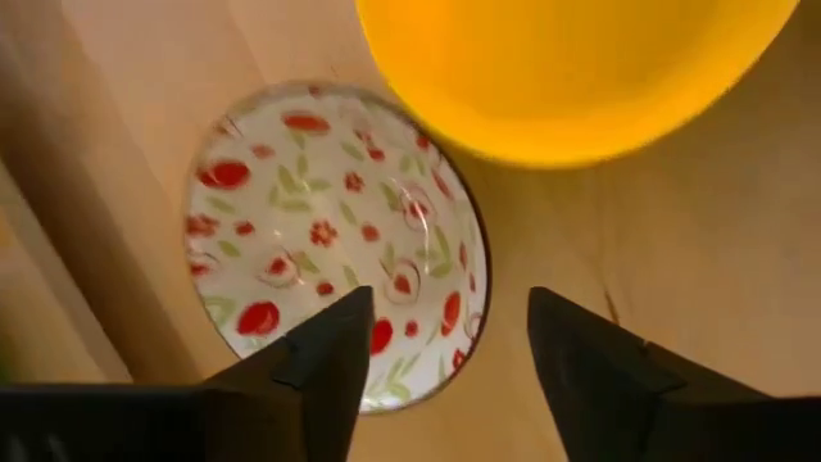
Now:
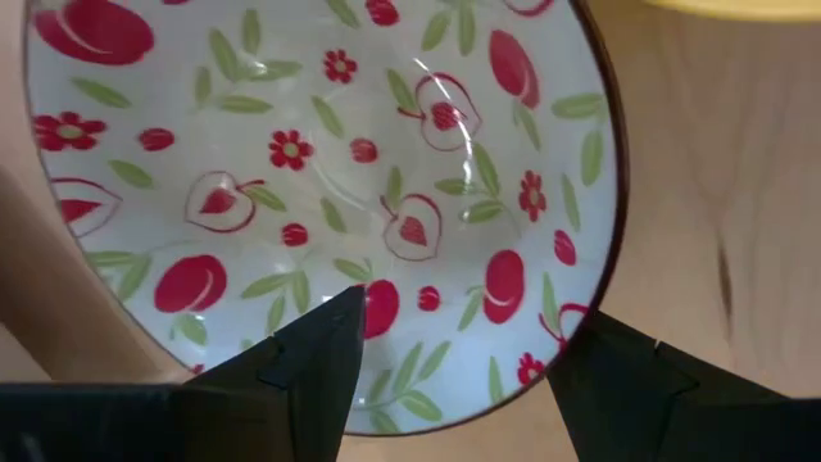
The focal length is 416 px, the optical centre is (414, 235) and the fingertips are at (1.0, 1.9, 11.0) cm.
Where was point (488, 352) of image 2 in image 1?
[439, 354]
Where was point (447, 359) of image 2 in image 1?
[417, 363]
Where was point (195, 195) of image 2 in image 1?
[263, 262]
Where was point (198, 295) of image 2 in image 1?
[261, 326]
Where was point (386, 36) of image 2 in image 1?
[379, 165]
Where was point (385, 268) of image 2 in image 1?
[384, 310]
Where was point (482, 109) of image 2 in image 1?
[436, 206]
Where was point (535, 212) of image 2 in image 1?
[465, 265]
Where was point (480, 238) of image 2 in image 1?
[443, 287]
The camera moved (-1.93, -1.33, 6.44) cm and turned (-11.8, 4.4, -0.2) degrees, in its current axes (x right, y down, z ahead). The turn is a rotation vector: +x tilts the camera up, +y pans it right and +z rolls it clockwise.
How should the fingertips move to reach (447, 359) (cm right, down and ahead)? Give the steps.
Same point in image 1: (417, 363)
Lens distortion: small
With the camera's turn undone = (417, 363) rotated by (11.8, -4.4, 0.2) degrees = (385, 274)
Disparity in y = 274 - 359 = -85 px
Pixels from centre = 274 - 235 = 39 px
Depth = (focal length * move down - pixels from centre * move ahead) / disparity = (416 * (-1.33) - 39 * 6.44) / (-85) = (-553.28 - 251.16) / (-85) = -804.44 / (-85) = 9.5 cm
Right of the camera = (x - centre x) * depth / focal length = (447 - 414) * 9.5 / 416 = 0.8 cm
Down from the camera = (y - centre y) * depth / focal length = (359 - 235) * 9.5 / 416 = 2.8 cm
Offset = (right, down, depth) - fingertips = (0.8, 2.8, 9.5) - (1.0, 1.9, 11.0) = (-0.2, 0.9, -1.5) cm
Is that point where the fingertips would close? yes
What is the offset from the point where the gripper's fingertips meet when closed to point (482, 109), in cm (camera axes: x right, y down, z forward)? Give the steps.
Same point in image 1: (436, 206)
Lens distortion: small
With the camera's turn undone = (436, 206) rotated by (11.8, -4.4, 0.2) degrees = (404, 117)
Disparity in x = 404 - 482 = -78 px
Pixels from centre = 404 - 414 = -10 px
Depth = (focal length * move right - pixels from centre * move ahead) / disparity = (416 * (-1.93) - (-10) * 6.44) / (-78) = (-802.88 - (-64.4)) / (-78) = -738.48 / (-78) = 9.5 cm
Right of the camera = (x - centre x) * depth / focal length = (482 - 414) * 9.5 / 416 = 1.6 cm
Down from the camera = (y - centre y) * depth / focal length = (109 - 235) * 9.5 / 416 = -2.9 cm
Offset = (right, down, depth) - fingertips = (1.6, -2.9, 9.5) - (1.0, 1.9, 11.0) = (0.6, -4.8, -1.5) cm
Is that point where the fingertips would close? no
